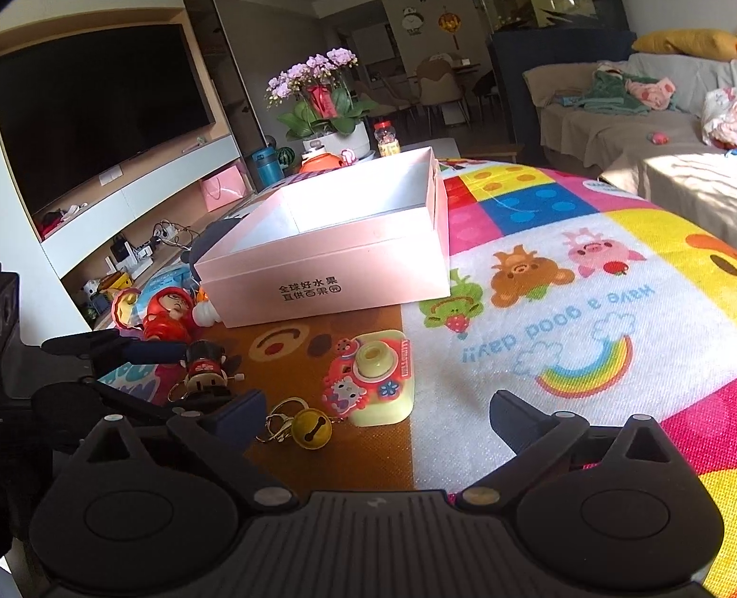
Give a pixel on a potted orchid, and its distance along the optical axis in cm.
(324,112), 121 centimeters
which one is more distant the spot at (565,90) or the spot at (399,4)
Reply in plain English.
As for the spot at (565,90) and the spot at (399,4), the farther away is the spot at (399,4).
Which is nearest the camera out of the spot at (564,405) and the open pink box at (334,254)? Reply in plain English.
Between the spot at (564,405) and the open pink box at (334,254), the lens is nearest to the spot at (564,405).
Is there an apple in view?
Nope
Where in the image do you see a red doll, and how far from the camera (in cm)?
(168,311), 29 centimeters
Give the pixel coordinates of the sofa.
(611,129)
